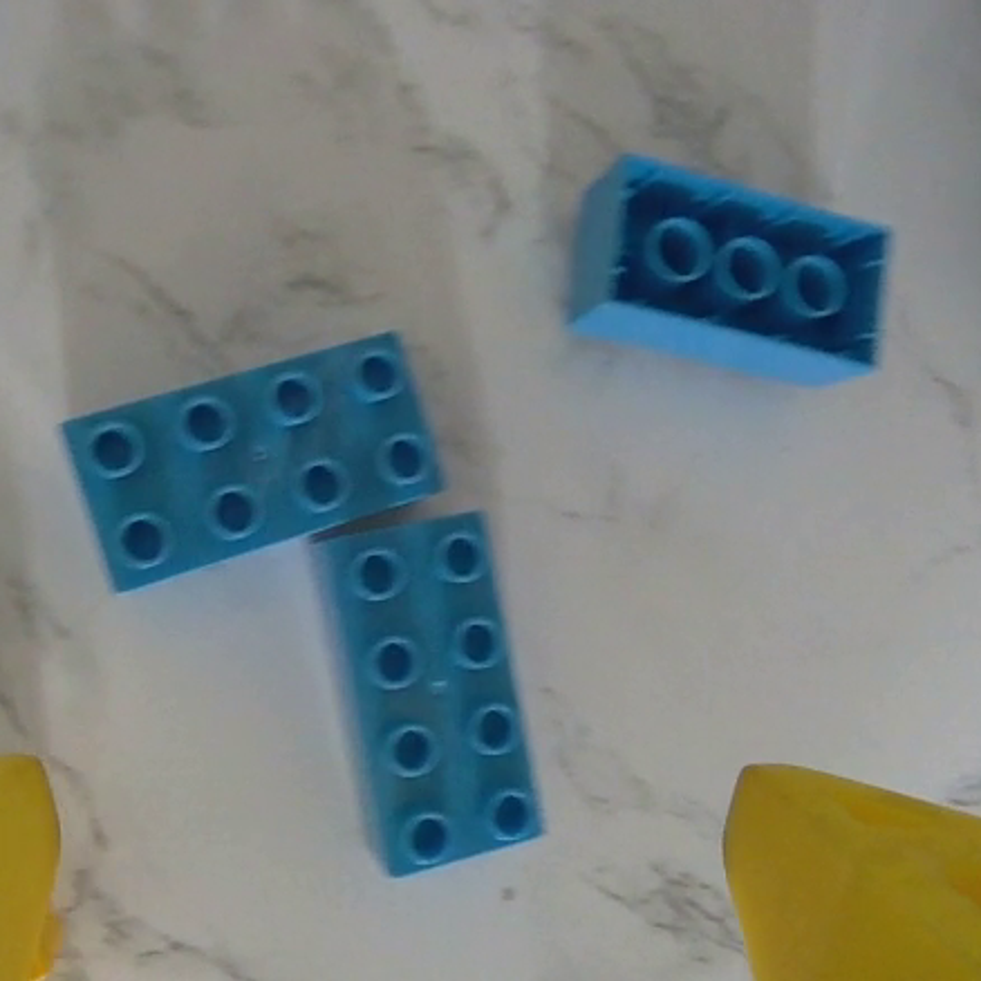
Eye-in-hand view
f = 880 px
Put a dot at the midpoint of the lengthwise brick at column 431, row 684 and the crosswise brick at column 258, row 458: is the lengthwise brick at column 431, row 684 to the dot's left or right?
right
If I stand where the camera is, which way do I move my hand to go from the crosswise brick at column 258, row 458 to the lengthwise brick at column 431, row 684, right or left?
right
